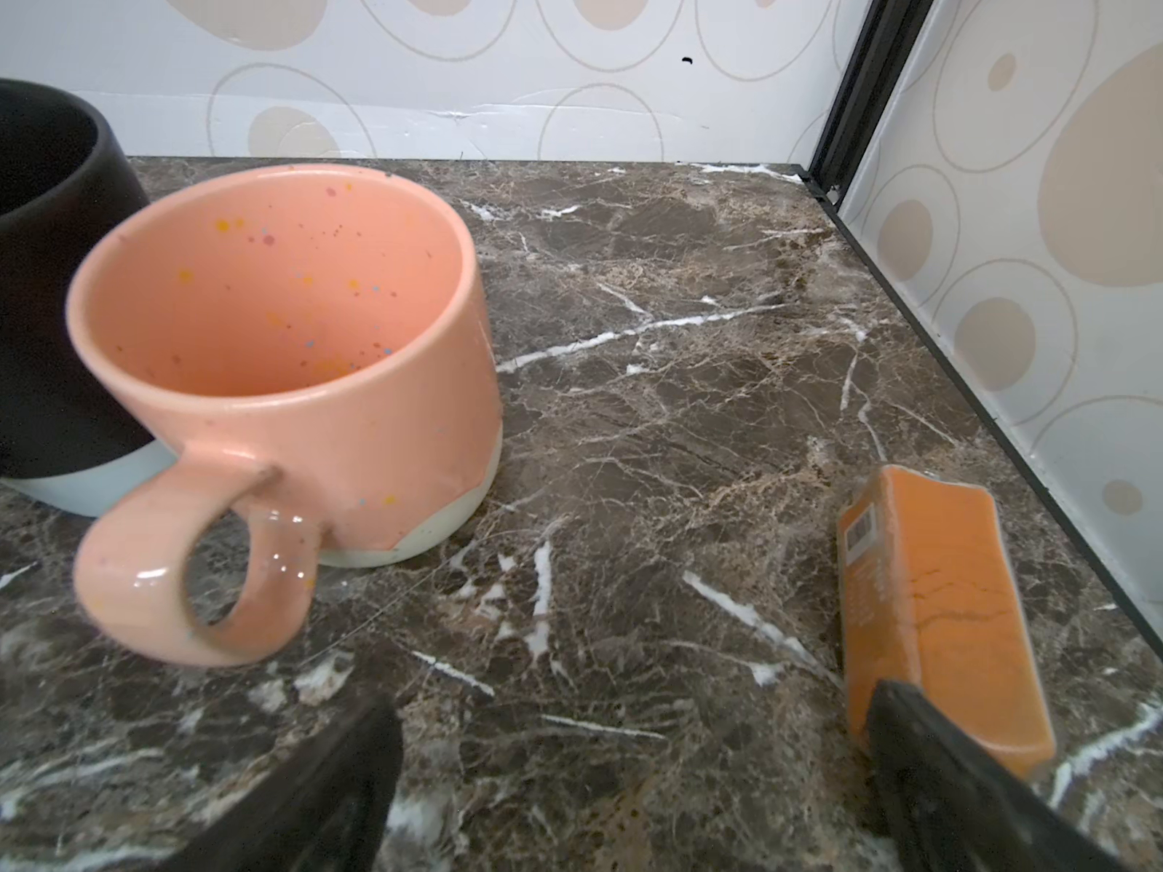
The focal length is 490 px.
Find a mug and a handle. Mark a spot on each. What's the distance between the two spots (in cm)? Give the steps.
Mug: at (276, 312), depth ≈ 16.4 cm
Handle: at (135, 549), depth ≈ 9.0 cm
Difference in the image plane ≈ 6.4 cm
Depth difference = 16.4 - 9.0 = 7.4 cm
Distance = √(difference in the image plane² + depth difference²) = √(6.4² + 7.4²) = 9.8 cm
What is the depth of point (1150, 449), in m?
0.252
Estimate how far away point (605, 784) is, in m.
0.147
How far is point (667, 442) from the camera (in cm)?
22.3
